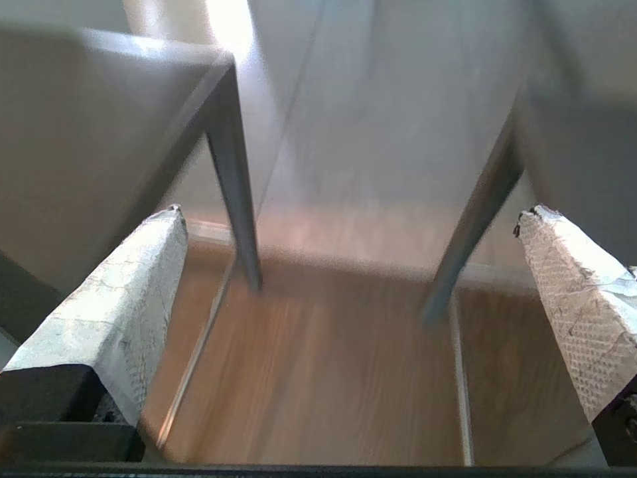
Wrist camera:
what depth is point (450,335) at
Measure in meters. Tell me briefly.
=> Along the camera's viewing axis, point (450,335) is 0.920 m out.
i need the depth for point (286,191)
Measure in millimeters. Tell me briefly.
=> From where the picture was taken, point (286,191) is about 1154 mm away.
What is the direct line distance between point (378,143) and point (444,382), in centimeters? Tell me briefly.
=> The actual distance between point (378,143) and point (444,382) is close to 72.0 cm.
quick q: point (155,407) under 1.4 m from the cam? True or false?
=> true
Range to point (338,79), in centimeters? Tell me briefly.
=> The camera sees point (338,79) at a depth of 148.2 cm.
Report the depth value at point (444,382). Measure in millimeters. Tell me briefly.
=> From where the picture was taken, point (444,382) is about 859 mm away.
